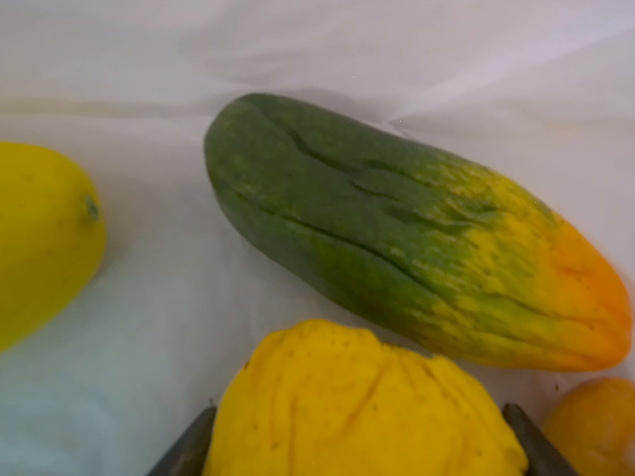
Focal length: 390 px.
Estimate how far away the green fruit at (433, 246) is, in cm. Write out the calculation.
True span ≈ 12.8 cm
Opposite edges: (206, 134), (630, 344)
Apparent span = √((630 − 206)² + (344 − 134)²) = 473 px
Depth = focal length × true span / apparent span = 390 × 12.8 / 473 = 10.6 cm
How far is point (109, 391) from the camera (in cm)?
10.7
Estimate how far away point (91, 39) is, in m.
0.133
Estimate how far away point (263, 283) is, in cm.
12.4
